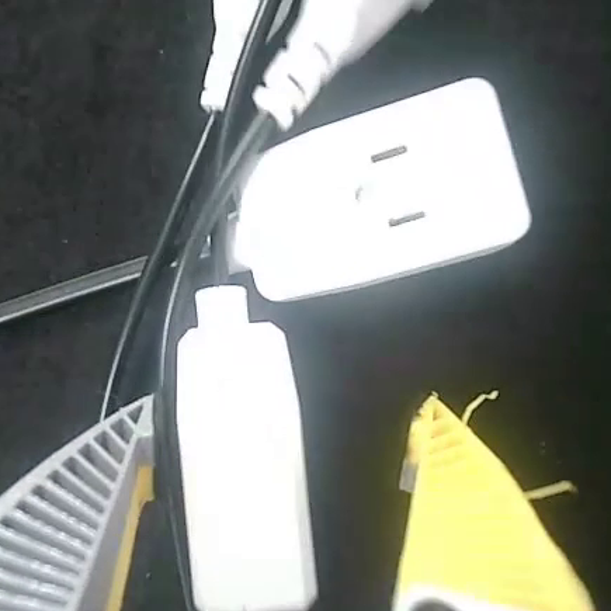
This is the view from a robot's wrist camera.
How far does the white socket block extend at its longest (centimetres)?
5.0 cm

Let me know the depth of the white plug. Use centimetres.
10.3 cm

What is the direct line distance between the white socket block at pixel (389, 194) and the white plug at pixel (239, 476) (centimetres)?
5.6 cm

